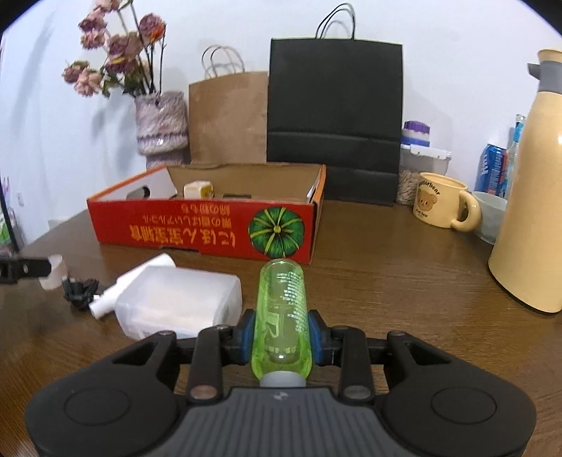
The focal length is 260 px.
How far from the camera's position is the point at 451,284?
9.78 inches

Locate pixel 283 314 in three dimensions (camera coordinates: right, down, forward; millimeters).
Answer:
(0, 29, 124)

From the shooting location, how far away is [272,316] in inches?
4.87

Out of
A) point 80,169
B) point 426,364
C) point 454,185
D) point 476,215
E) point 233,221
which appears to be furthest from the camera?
point 80,169

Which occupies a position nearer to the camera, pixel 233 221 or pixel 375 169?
pixel 233 221

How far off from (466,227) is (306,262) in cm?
28.7

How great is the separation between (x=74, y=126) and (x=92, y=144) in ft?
0.455

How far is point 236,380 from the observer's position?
0.519ft

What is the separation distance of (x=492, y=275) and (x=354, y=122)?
342 millimetres

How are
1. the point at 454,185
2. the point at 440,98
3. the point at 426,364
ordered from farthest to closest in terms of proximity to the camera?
1. the point at 440,98
2. the point at 454,185
3. the point at 426,364

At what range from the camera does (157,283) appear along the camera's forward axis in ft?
0.600

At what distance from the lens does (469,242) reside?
1.124ft

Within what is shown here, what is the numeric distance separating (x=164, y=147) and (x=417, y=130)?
0.531 meters

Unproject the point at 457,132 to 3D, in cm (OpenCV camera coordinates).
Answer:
(41.2, -28.4, 46.2)

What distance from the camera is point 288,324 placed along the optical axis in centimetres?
11.9

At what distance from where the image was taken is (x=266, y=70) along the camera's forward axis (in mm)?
492

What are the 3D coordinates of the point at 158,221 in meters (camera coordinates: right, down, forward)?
(-0.149, -0.039, 0.288)

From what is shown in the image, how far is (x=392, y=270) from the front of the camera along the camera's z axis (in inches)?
10.80

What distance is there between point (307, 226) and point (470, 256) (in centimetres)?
24.9

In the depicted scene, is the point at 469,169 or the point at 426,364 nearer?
the point at 426,364

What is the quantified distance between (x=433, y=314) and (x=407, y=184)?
0.330 m

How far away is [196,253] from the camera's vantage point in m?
0.304

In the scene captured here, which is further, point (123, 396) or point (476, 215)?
point (476, 215)
